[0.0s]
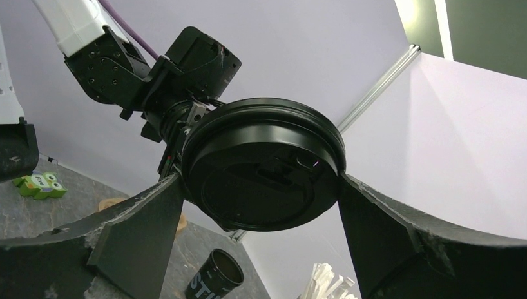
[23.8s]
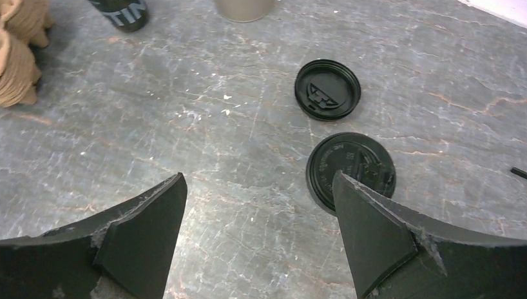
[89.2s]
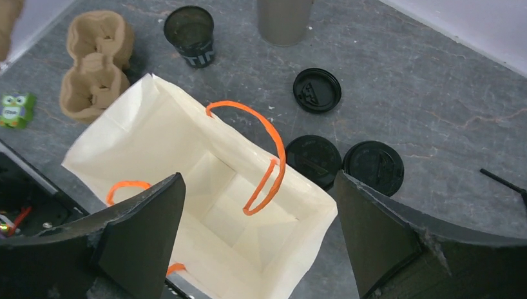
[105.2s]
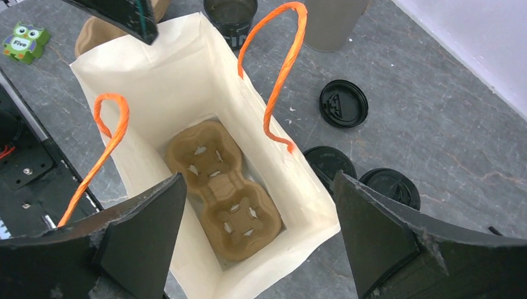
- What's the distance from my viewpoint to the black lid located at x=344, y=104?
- ~514 millimeters
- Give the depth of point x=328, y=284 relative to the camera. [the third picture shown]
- ~456 millimeters
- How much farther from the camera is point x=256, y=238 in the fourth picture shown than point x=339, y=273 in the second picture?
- 68 millimeters
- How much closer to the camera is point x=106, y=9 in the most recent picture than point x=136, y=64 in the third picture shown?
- 387 millimeters
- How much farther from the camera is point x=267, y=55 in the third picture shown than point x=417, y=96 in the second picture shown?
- 167 millimeters
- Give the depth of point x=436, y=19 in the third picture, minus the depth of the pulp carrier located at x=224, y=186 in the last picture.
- 172 millimeters
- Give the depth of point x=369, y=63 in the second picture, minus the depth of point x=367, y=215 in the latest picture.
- 324 millimeters
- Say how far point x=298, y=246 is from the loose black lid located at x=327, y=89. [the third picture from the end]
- ~218 millimeters
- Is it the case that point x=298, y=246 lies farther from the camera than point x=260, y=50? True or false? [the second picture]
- False
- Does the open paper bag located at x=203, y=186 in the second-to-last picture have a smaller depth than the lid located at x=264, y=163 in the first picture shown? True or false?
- False
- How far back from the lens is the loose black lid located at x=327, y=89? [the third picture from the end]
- ~398 millimeters
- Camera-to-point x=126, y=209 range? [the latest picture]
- ~95 millimeters
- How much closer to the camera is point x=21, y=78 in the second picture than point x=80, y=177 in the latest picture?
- 61 millimeters
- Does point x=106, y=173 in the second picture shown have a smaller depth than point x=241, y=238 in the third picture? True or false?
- True
